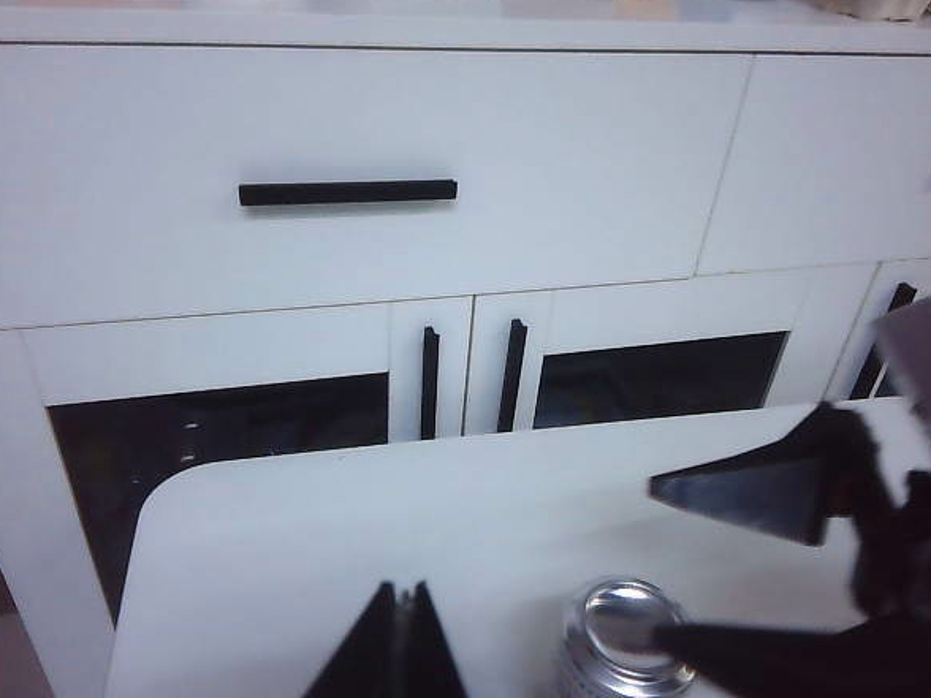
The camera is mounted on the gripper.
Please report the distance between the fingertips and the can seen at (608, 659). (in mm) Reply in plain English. Right now, the can seen at (608, 659) is 265mm from the gripper tips.
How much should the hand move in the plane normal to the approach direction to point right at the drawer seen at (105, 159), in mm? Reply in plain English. The alignment correction needed for the drawer seen at (105, 159) in gripper coordinates is 226mm to the left and 53mm down.
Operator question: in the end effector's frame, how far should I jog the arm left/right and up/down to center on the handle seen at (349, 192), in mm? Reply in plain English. To center the handle seen at (349, 192) on the tool axis, the gripper moves 80mm to the left and 84mm down.
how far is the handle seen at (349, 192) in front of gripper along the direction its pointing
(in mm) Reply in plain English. Depth-wise, along the approach, the handle seen at (349, 192) lies in front of the fingers by 411mm.
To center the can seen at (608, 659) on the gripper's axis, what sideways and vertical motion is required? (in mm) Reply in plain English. The sideways and vertical offset from the gripper's axis to the can seen at (608, 659) is 69mm to the right and 211mm down.
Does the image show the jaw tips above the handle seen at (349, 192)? No.
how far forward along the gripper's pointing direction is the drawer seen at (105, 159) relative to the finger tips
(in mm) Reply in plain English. Depth-wise, along the approach, the drawer seen at (105, 159) lies in front of the fingers by 382mm.
